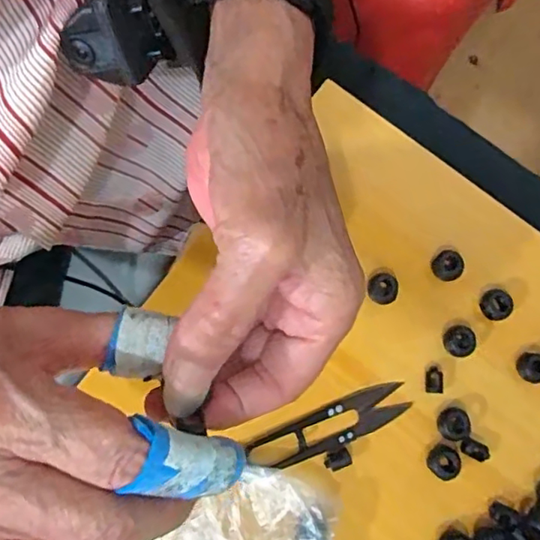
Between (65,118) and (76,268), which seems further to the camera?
(76,268)

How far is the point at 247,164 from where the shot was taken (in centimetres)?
17.0

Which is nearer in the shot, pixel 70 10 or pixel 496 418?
pixel 70 10

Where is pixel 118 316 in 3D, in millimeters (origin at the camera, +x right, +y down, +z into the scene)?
(-52, 16, 194)

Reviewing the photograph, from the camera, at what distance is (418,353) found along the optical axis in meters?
0.324

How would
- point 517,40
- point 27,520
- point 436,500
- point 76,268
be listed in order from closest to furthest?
point 27,520 < point 436,500 < point 76,268 < point 517,40

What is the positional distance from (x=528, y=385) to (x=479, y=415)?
34mm

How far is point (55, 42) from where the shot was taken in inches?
8.17

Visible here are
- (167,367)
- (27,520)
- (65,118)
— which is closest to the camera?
(27,520)

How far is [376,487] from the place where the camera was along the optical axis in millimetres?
310

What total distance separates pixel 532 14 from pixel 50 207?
1.008 metres

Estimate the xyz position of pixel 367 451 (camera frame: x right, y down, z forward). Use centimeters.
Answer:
(5.4, 10.1, 31.3)

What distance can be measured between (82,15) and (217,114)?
0.219 ft

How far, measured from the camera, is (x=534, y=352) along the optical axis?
32.4 centimetres

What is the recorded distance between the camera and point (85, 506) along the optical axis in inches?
6.16

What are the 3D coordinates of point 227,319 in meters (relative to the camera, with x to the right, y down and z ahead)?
(-0.013, 0.015, 0.174)

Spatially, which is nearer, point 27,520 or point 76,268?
point 27,520

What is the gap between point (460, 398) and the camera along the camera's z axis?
32.0cm

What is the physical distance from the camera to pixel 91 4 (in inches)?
7.93

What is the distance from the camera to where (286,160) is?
0.172m

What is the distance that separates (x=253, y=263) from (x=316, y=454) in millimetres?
180

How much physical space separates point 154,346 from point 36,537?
0.214 ft
